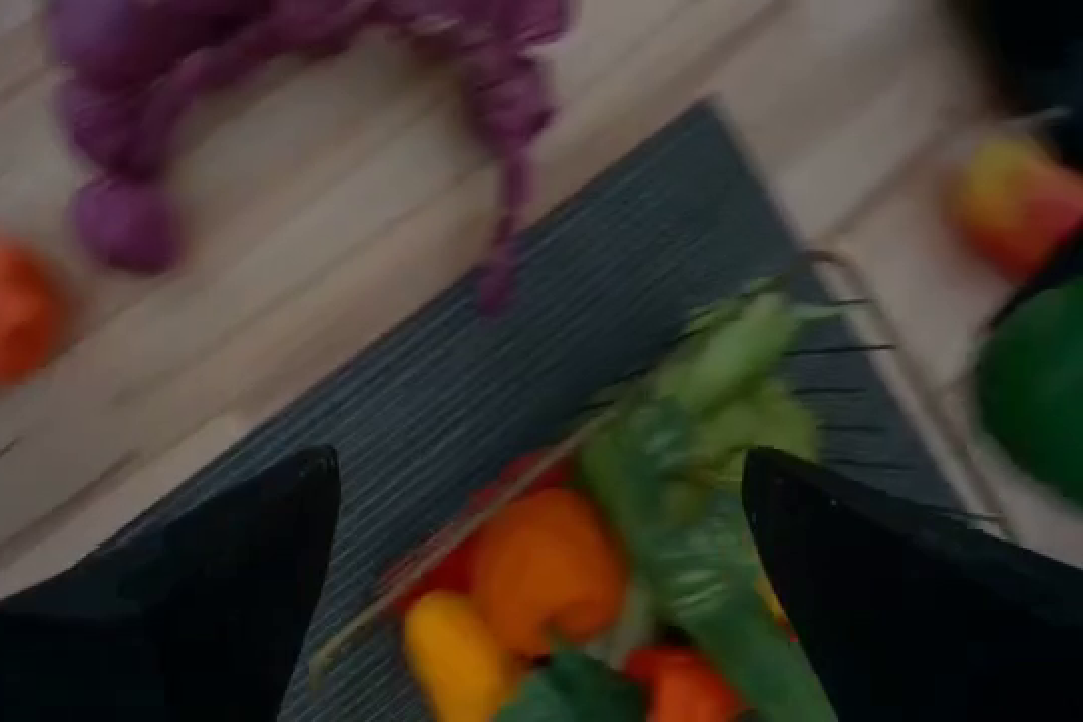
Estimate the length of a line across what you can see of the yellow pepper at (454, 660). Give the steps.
Physical span ≈ 4.3 cm
Edge pixels: (422, 686), (490, 632)
Apparent span = √((490 - 422)² + (686 - 632)²) = 87 px
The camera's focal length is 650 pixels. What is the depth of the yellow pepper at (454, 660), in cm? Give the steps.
Distance = focal length × physical span / apparent span = 650 × 4.3 / 87 = 32.1 cm
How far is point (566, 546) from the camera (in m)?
0.292
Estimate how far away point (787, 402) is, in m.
0.287
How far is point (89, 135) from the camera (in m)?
0.286
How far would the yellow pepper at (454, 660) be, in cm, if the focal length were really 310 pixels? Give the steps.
Distance = focal length × physical span / apparent span = 310 × 4.3 / 87 = 15.3 cm
